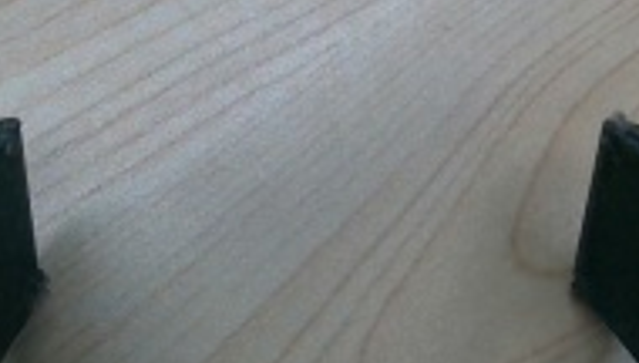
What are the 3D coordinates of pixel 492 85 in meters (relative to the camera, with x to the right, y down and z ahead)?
(0.027, -0.015, 0.120)

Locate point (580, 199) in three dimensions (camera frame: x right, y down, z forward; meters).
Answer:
(0.039, 0.003, 0.115)

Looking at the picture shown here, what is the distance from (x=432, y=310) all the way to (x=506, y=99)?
37mm

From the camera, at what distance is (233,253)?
0.347ft

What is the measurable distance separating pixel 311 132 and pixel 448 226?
25 millimetres

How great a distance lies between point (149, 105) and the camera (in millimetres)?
114

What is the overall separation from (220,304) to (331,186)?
24mm

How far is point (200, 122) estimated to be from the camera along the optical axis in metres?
0.114

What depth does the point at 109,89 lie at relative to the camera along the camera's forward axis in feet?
0.376

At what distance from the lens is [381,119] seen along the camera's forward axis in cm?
11.6

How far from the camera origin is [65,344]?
3.87 inches

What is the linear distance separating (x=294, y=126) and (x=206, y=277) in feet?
0.091

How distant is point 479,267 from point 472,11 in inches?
1.76

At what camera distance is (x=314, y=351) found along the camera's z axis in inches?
3.99

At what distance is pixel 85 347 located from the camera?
3.88 inches

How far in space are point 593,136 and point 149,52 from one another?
7.2cm

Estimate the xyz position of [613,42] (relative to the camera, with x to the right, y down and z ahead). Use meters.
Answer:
(0.048, -0.023, 0.126)

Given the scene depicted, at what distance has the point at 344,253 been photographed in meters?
0.107
